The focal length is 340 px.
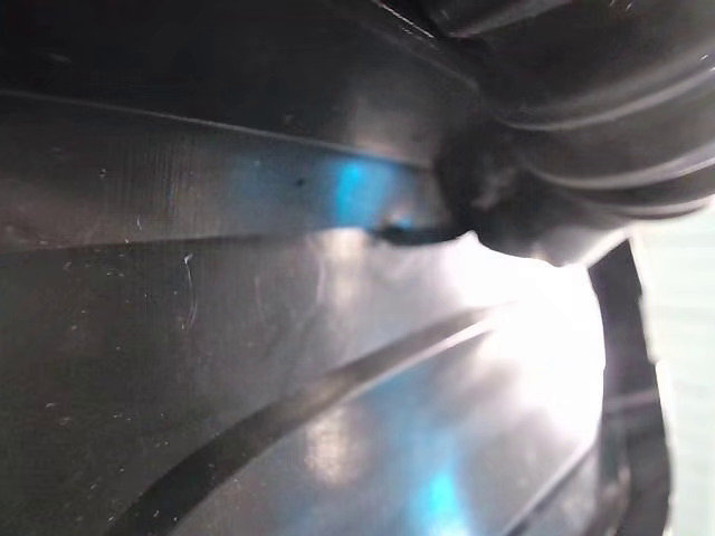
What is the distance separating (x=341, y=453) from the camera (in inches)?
3.60

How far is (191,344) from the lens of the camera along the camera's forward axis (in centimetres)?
7.3

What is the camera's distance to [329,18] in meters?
0.062

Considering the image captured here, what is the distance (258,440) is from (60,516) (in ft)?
0.246

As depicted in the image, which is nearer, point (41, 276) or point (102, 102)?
point (102, 102)

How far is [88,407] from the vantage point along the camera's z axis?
0.345ft

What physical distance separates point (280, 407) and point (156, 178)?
0.057 m

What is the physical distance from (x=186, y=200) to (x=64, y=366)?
0.077 meters

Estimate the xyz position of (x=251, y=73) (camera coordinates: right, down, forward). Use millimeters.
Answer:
(-23, -40, 68)

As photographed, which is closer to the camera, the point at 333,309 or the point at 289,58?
the point at 289,58

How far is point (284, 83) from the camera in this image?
0.236ft

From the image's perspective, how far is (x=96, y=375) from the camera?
0.106 metres

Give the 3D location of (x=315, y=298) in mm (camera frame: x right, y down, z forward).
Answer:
(-15, 6, 93)

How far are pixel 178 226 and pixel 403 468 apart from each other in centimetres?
8.7

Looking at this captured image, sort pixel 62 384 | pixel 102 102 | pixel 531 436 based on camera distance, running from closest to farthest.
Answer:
pixel 102 102
pixel 62 384
pixel 531 436

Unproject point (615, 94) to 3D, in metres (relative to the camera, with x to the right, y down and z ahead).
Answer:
(0.059, -0.044, 0.082)

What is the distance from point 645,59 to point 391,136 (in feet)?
0.336

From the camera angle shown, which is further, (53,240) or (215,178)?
(53,240)

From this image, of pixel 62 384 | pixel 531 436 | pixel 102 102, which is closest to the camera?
pixel 102 102

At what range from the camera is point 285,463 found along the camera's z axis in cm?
9.1

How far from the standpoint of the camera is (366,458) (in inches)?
3.70

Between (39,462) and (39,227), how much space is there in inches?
2.67

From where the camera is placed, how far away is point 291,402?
0.083m
